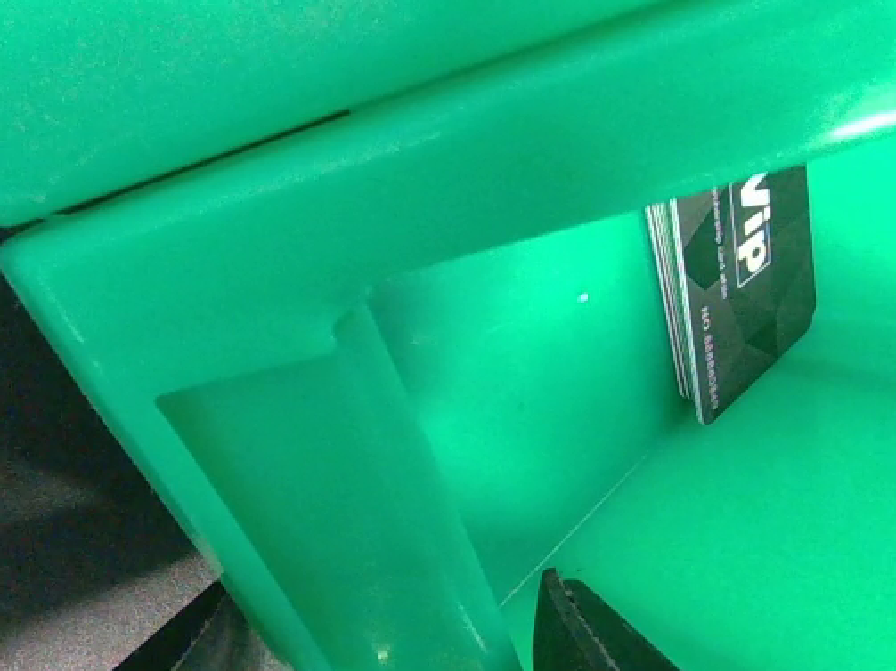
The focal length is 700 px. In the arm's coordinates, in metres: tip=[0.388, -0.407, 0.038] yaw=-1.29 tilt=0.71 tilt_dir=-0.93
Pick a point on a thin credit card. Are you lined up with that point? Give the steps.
Thin credit card: pixel (731, 242)
Spot straight below the gripper: (398, 613)
Gap right in the picture ≈ 0.104 m
Gap up in the picture ≈ 0.047 m
Picture right, in the arm's axes = (cos(yaw), sin(yaw)) = (cos(-1.29), sin(-1.29)) = (0.277, -0.961)
Picture up, in the arm's axes = (-sin(yaw), cos(yaw)) = (0.961, 0.277)
Move = gap right × picture right + gap up × picture up = 0.104 × (0.277, -0.961) + 0.047 × (0.961, 0.277) = (0.074, -0.087) m
New position = tip + move = (0.388, -0.407) + (0.074, -0.087) = (0.462, -0.494) m
Distance to move = √(0.074² + (-0.087)²) = 0.114 m
Lined up (within 0.02 m)? 0.114 ≥ 0.02, so no
